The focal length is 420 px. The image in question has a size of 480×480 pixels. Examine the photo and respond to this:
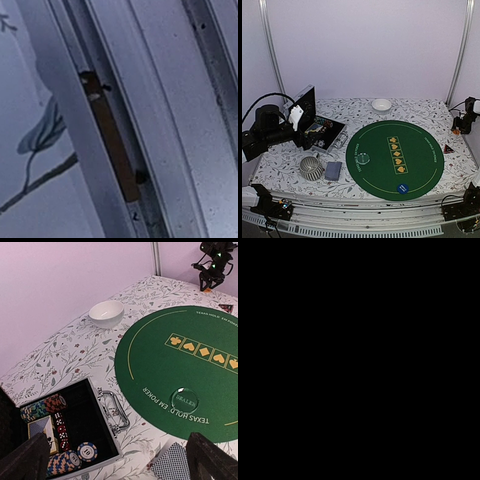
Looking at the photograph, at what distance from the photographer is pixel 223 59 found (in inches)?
5.34

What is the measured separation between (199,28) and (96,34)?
41 millimetres

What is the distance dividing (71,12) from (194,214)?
6.1cm

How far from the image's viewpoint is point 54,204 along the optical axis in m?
0.086

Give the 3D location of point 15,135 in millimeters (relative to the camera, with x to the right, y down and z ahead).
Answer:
(-21, 3, 83)

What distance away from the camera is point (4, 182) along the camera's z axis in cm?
8.4

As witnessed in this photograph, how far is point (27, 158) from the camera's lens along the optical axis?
84 millimetres

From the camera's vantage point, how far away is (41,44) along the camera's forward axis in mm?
84

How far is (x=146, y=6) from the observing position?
12.8 centimetres

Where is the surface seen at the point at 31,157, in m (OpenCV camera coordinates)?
(-0.018, 0.008, 0.084)

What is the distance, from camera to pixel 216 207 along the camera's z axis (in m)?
0.141

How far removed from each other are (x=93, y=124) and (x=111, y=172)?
0.013m

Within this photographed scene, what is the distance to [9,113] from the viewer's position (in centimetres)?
8.2

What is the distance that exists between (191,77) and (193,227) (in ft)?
0.159

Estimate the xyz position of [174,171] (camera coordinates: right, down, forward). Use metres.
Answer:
(0.014, 0.013, 0.106)

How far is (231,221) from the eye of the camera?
5.60 inches
